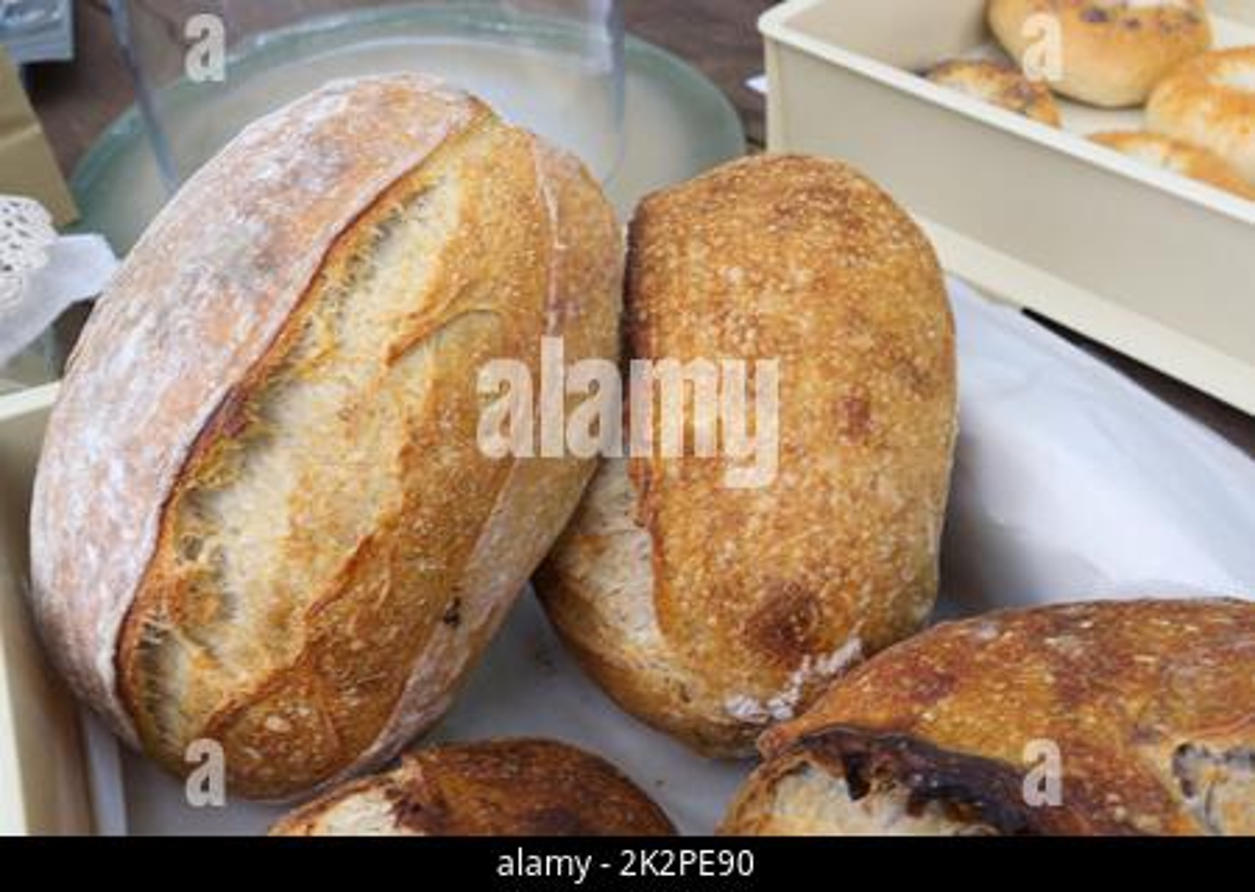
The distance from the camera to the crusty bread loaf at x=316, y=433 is 63.1 centimeters.
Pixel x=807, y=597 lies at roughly 66.6 centimeters from the camera.
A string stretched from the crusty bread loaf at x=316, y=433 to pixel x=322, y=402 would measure 1.0 centimeters.
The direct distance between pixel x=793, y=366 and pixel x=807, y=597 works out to 8.0 centimeters.
